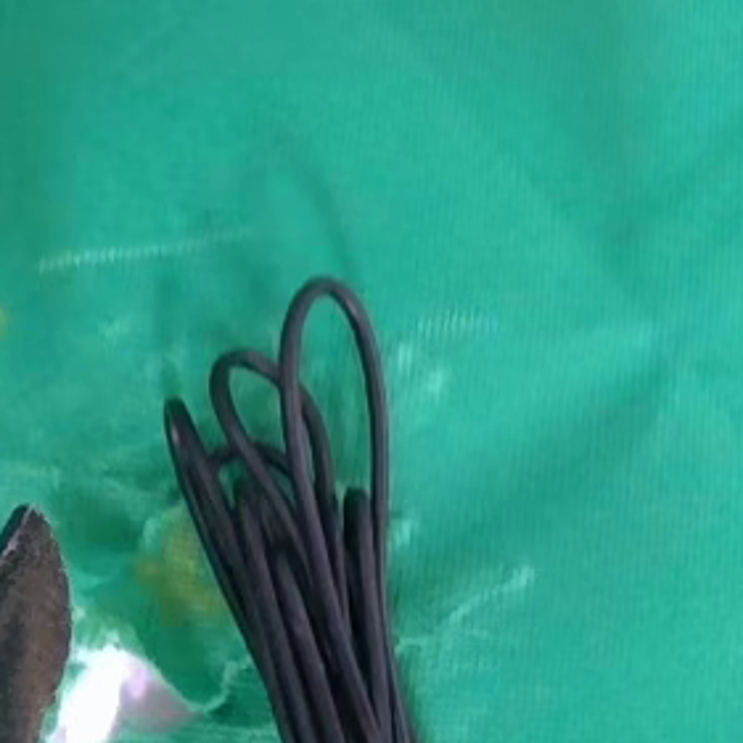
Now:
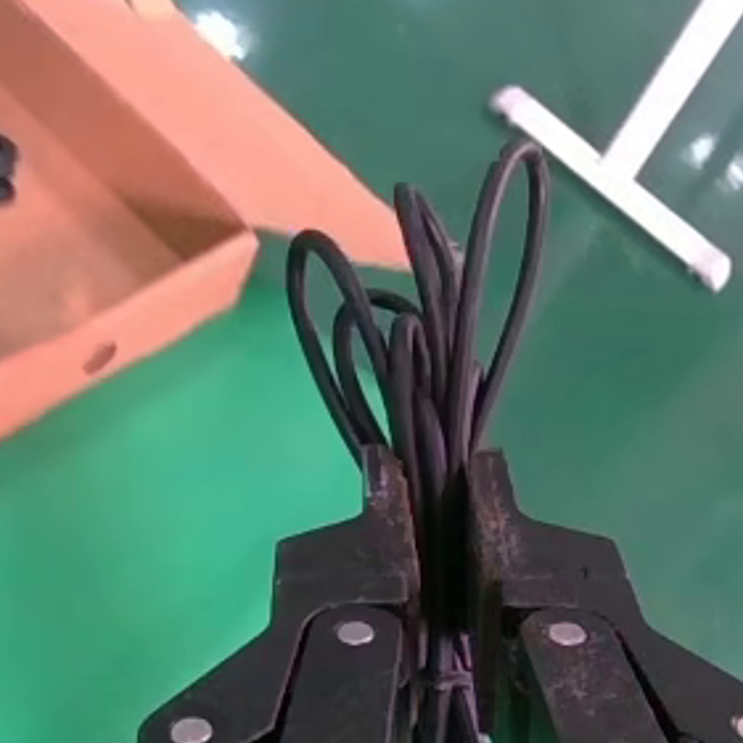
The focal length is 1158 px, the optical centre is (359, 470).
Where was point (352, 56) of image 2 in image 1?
out of view
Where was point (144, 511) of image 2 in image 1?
out of view
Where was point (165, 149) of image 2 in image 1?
out of view
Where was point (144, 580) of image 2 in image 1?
out of view
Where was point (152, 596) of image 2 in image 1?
out of view
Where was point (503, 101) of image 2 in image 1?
out of view
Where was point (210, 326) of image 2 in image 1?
out of view
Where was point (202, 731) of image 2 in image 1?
on the gripper
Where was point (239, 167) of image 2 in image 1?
out of view
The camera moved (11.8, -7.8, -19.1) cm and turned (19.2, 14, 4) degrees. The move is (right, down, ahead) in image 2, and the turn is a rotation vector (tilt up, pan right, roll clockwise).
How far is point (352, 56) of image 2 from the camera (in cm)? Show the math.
In image 1: out of view, so can't triangulate
Estimated depth ≈ 192.9 cm
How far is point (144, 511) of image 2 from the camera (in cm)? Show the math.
In image 1: out of view, so can't triangulate
Estimated depth ≈ 49.8 cm
